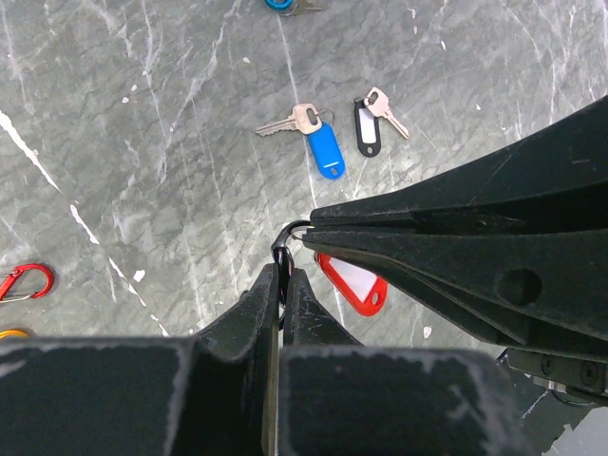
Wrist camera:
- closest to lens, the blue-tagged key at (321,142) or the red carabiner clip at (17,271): red carabiner clip
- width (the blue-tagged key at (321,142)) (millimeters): 21
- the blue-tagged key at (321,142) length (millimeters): 40
